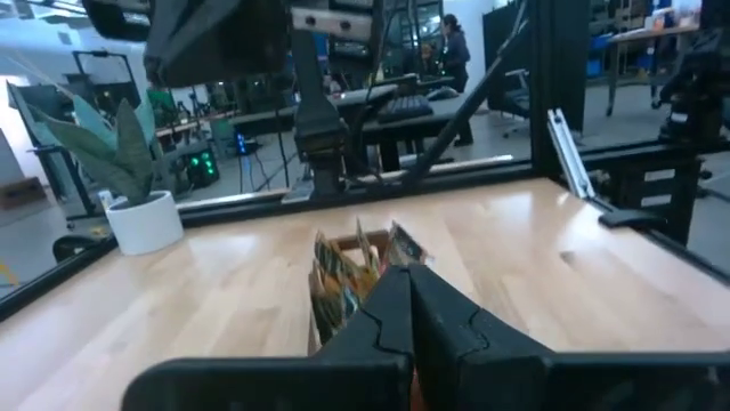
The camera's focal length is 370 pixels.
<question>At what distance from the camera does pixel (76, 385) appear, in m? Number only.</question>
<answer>0.300</answer>
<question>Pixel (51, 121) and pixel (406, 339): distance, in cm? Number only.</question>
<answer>60.5</answer>
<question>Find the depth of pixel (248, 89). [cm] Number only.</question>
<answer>114.3</answer>
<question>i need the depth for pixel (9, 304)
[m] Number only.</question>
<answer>0.441</answer>
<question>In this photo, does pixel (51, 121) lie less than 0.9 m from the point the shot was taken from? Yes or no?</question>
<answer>Yes.</answer>
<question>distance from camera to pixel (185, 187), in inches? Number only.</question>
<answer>186.3</answer>
